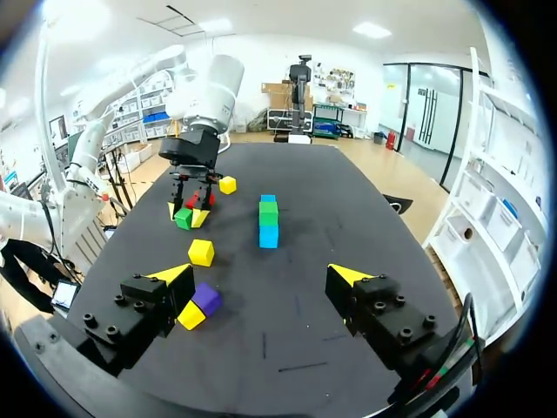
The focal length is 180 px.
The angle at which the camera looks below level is 36 degrees.
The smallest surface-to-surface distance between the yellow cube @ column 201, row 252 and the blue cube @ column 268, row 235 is 7.6cm.
